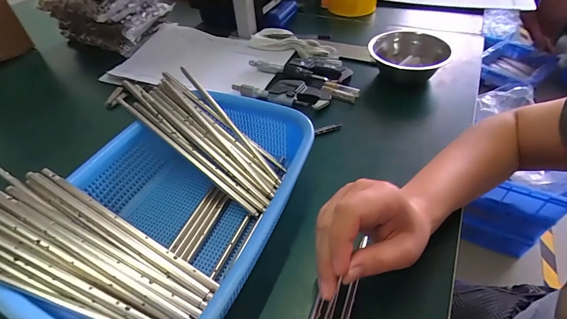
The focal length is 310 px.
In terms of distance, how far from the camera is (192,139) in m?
0.357

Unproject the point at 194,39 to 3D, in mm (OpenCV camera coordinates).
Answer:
(-184, -248, 639)

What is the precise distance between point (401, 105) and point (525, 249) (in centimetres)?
78.9

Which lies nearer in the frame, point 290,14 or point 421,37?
point 421,37

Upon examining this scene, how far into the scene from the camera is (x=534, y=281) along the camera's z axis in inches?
37.77

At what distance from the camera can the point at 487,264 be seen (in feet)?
3.285

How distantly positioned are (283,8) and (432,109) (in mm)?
369

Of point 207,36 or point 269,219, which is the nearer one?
point 269,219

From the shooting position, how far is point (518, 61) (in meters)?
1.565

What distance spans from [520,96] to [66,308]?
1076 mm

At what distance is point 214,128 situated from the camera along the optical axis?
375 millimetres

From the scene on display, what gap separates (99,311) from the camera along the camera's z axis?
24.2 cm

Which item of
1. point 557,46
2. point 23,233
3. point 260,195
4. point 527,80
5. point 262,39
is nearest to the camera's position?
point 23,233

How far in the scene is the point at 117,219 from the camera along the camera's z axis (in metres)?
0.291

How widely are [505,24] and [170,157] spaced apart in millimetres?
1959

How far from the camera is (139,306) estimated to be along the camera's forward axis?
0.820 feet

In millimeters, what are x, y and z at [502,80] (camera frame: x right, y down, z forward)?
(1036, -374, 1468)

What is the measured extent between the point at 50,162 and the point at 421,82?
34.94 inches

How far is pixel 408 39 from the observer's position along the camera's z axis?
519mm

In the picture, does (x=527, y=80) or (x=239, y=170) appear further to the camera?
(x=527, y=80)

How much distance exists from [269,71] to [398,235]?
396 millimetres

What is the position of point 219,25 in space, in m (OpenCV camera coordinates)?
(-0.135, -0.281, 0.648)

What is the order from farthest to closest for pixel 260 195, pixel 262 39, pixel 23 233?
pixel 262 39 > pixel 260 195 > pixel 23 233
